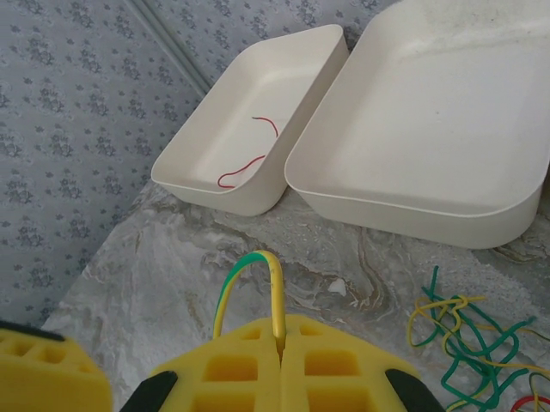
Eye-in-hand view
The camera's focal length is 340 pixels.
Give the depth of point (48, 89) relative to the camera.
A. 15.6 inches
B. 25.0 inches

B

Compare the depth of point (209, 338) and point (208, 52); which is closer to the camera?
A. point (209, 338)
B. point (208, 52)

A

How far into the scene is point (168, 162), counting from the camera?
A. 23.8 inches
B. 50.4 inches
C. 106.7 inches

A

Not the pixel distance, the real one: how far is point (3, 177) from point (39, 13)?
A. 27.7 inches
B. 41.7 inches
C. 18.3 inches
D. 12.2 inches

D

